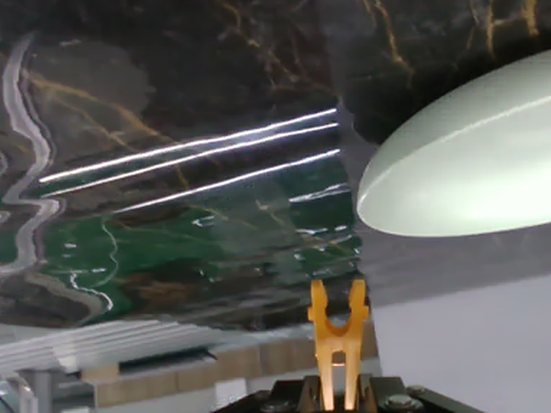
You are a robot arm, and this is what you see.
From this vantage point, how far off is pixel (378, 81) in cm? -> ~24.3 cm
Which one's further back, pixel (271, 321) or pixel (353, 245)? -> pixel (271, 321)
How far does pixel (550, 144) lie from the point of view of this shot in cm? -> ~32.6 cm
Is pixel (530, 342) located more distant from the camera compared to pixel (5, 40)? Reply YES or NO. -> YES
Give the depth of pixel (58, 286) relative to the camera. (Unit: cm) -> ~48.2 cm
